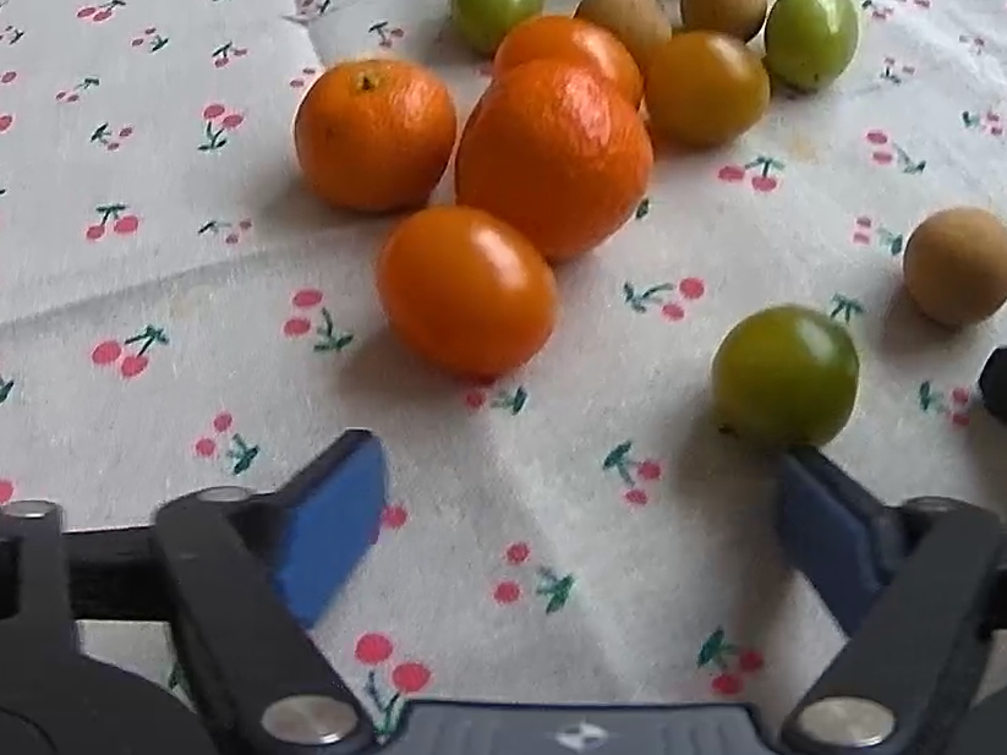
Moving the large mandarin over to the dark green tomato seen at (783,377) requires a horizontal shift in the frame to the right.
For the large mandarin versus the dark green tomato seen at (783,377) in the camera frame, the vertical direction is up.
